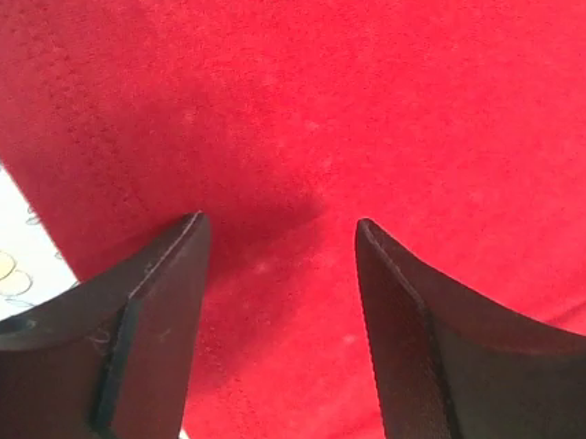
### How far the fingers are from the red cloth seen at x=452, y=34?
About 74 mm.

